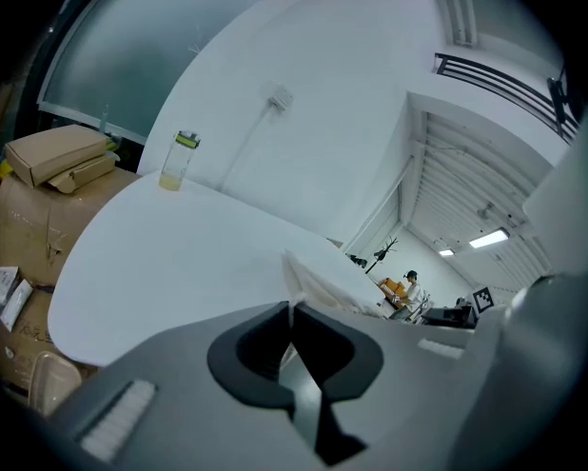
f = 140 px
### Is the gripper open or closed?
It looks closed or nearly closed.

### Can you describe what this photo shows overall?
A tilted wide-angle view shows a white table against a white wall, with dark gripper jaws in the foreground. A clear container stands on the far part of the table and cardboard boxes are piled to the left. On the right, the room opens out under a sloping ribbed ceiling with bright lights, and a person is in the distance.

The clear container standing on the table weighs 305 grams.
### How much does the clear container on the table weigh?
The clear container weighs 305 grams.

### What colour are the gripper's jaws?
The gripper's jaws are black.

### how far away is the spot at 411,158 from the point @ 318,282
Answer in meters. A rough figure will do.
Somewhere around 2.5 m.

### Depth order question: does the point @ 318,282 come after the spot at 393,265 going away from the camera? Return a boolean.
false

